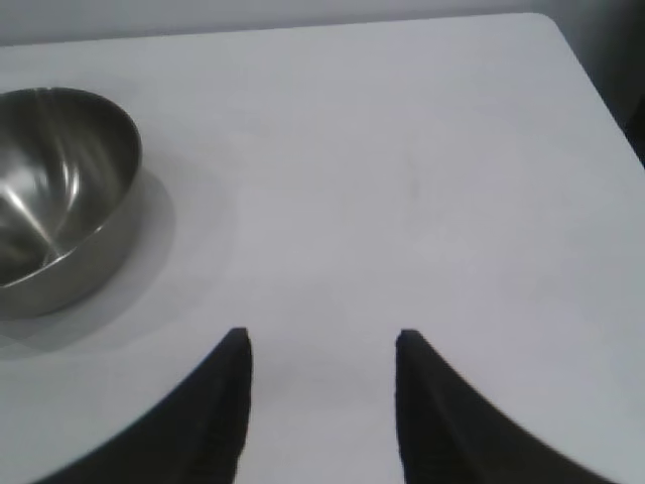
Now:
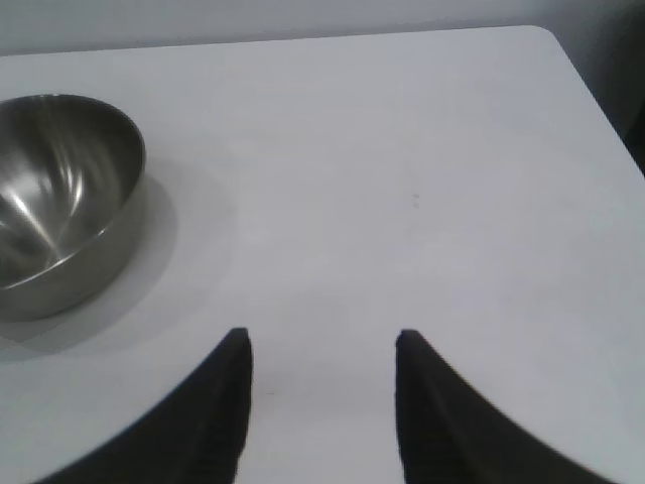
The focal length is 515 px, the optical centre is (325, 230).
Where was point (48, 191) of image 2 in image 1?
[45, 187]
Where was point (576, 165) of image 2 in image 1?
[577, 157]
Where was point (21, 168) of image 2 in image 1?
[17, 164]
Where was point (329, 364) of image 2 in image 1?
[328, 360]
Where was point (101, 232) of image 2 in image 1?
[98, 228]
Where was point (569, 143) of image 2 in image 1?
[570, 135]
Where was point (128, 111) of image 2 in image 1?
[124, 105]
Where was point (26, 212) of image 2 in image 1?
[23, 208]
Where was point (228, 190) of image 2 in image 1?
[226, 184]
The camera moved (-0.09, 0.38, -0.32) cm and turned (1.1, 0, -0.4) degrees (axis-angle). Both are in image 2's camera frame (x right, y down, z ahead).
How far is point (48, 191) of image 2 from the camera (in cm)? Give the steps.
Match in image 1: (45, 187)
Lens distortion: small
With the camera's turn undone = (45, 187) rotated by (-1.1, 0, 0.4) degrees = (46, 195)
Parallax in y = 195 − 191 = 4 px, too small to triangulate
Estimated depth ≈ 47.3 cm
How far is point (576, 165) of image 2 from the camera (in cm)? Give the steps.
Match in image 1: (577, 157)
Lens distortion: small
With the camera's turn undone = (577, 157) rotated by (-1.1, 0, 0.4) degrees = (577, 169)
Parallax in y = 169 − 165 = 4 px, too small to triangulate
Estimated depth ≈ 46.2 cm
